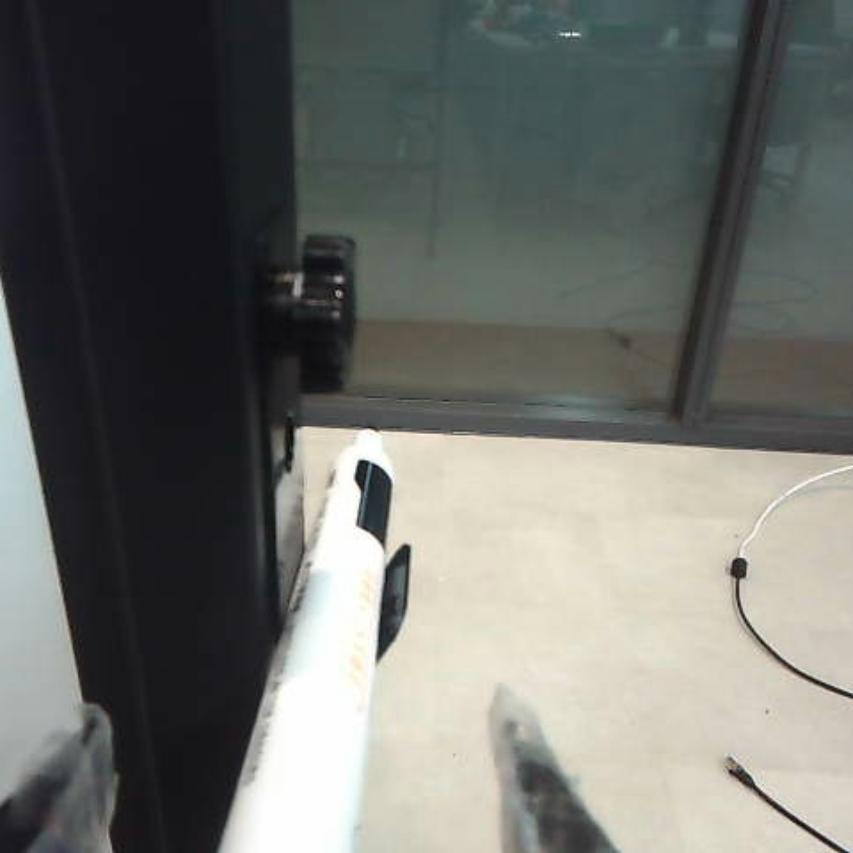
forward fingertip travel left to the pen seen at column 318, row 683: 14 millimeters.
